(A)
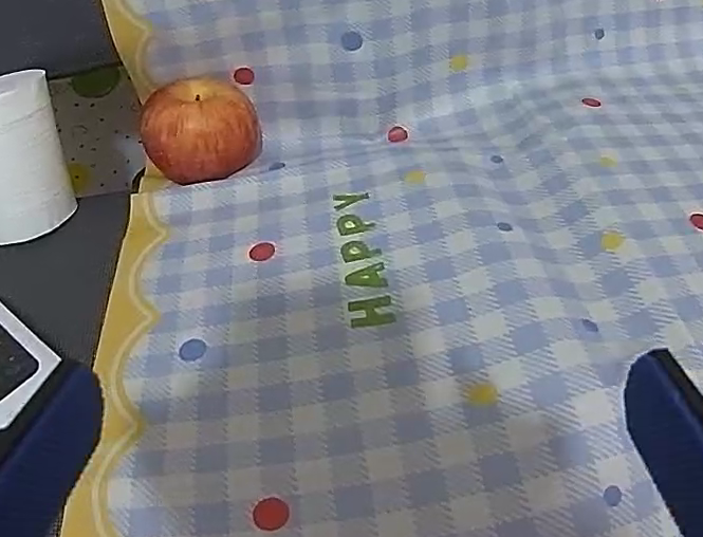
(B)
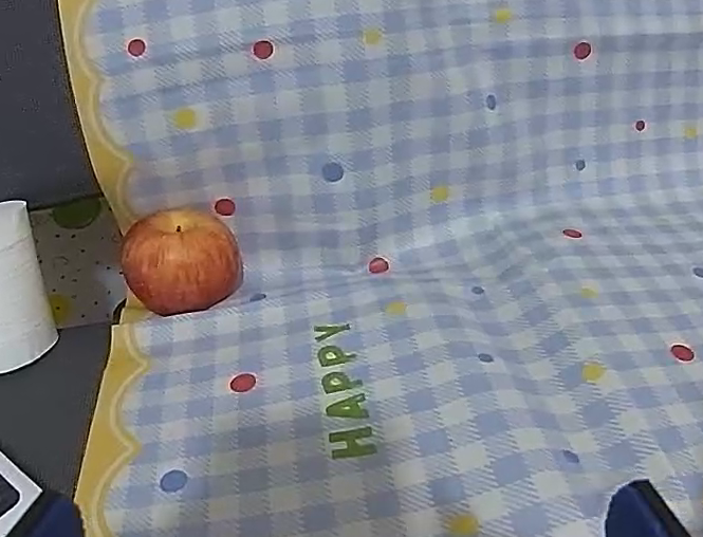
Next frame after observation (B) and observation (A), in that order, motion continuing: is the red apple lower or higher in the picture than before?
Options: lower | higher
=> higher
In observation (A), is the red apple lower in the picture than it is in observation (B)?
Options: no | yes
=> no
